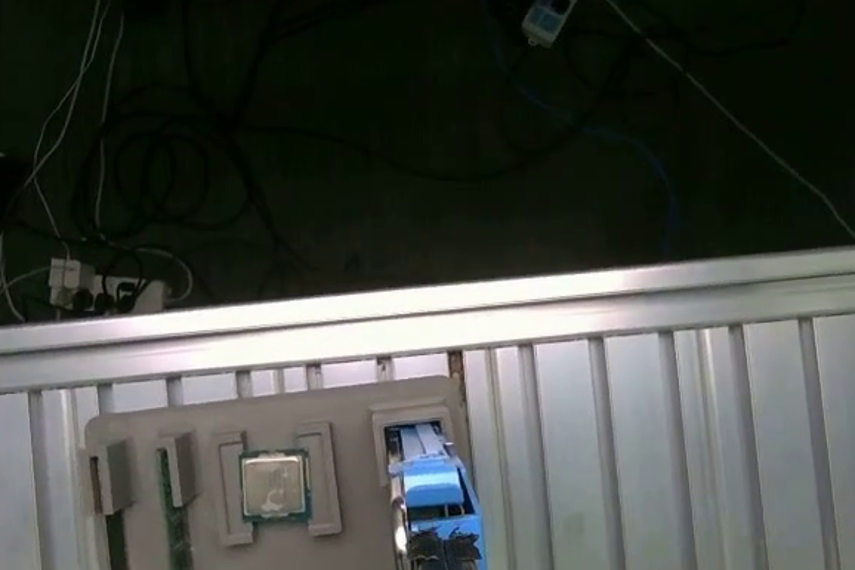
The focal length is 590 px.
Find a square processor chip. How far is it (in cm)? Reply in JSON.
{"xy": [274, 486], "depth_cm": 30.7}
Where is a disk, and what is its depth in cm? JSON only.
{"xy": [429, 486], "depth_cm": 16.6}
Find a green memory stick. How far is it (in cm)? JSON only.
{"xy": [181, 561], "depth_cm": 30.2}
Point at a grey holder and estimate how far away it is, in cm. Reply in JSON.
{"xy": [357, 561], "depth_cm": 31.8}
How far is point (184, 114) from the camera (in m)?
1.161
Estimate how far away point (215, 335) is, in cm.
33.0
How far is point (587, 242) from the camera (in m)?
1.154
